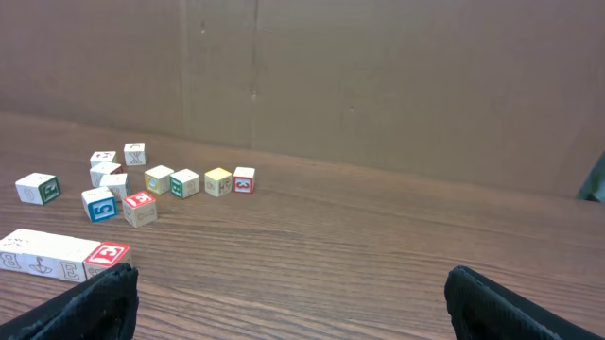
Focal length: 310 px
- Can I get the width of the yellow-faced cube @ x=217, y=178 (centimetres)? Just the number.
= 3.9
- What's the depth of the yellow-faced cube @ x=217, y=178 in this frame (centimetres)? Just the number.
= 45.7
